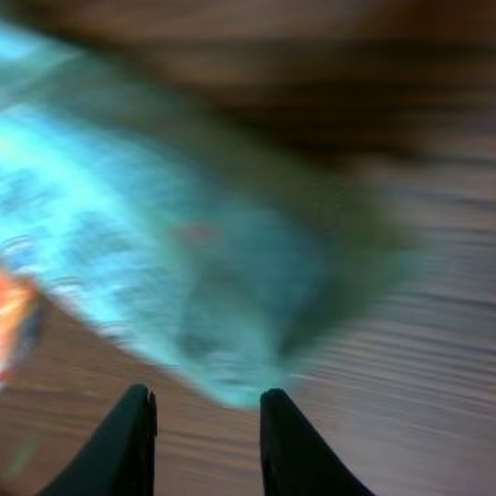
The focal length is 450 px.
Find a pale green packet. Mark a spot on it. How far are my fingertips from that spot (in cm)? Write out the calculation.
Where the fingertips would meet: at (218, 410), depth: about 9.5 cm
Pale green packet: at (210, 248), depth: about 10.8 cm
Ahead = object depth - fingertip depth = 10.8 - 9.5 = 1.3 cm
Right of the fingertips: about -0.2 cm
Down from the fingertips: about -3.4 cm
Total distance = sqrt(ahead^2 + right^2 + down^2) = sqrt(1.3^2 + (-0.2)^2 + (-3.4)^2) = 3.6 cm
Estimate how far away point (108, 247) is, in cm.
11.2
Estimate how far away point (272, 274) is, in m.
0.110
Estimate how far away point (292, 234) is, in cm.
10.9
